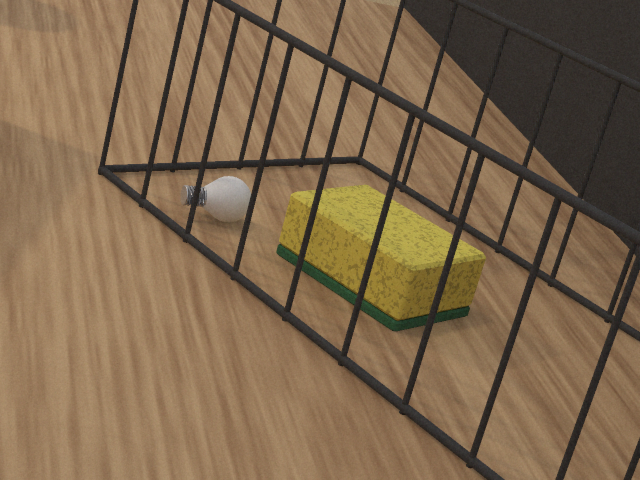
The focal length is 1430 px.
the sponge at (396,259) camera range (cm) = 73.8
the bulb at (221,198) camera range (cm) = 81.0
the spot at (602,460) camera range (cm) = 67.1
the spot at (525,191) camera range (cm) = 101.8
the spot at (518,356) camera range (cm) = 75.5
